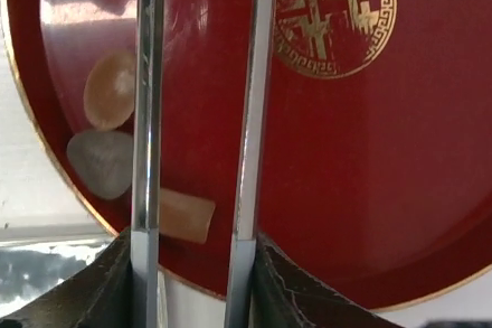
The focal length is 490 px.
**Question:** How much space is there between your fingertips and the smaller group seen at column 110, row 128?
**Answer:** 9 centimeters

